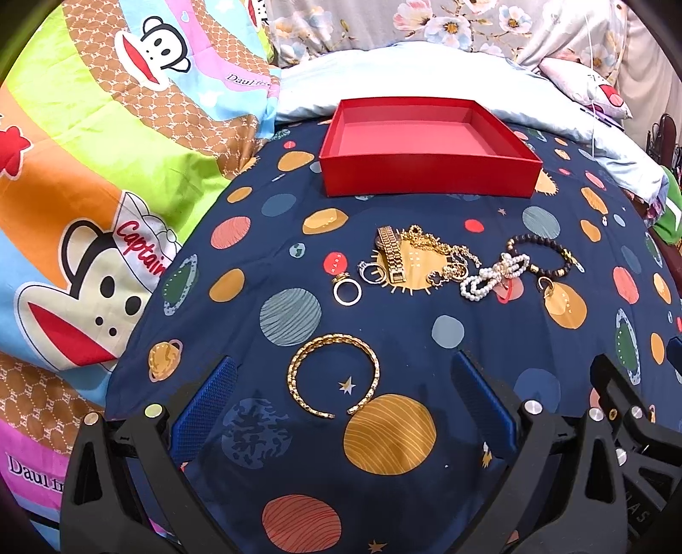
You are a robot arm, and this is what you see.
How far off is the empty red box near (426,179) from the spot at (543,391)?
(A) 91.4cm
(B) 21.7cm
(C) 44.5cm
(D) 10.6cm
B
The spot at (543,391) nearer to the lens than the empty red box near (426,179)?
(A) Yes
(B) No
A
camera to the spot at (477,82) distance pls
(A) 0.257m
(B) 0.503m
B
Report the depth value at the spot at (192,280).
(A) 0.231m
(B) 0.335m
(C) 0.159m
A
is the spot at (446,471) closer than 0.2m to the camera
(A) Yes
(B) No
A
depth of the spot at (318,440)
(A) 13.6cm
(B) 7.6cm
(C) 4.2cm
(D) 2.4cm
A
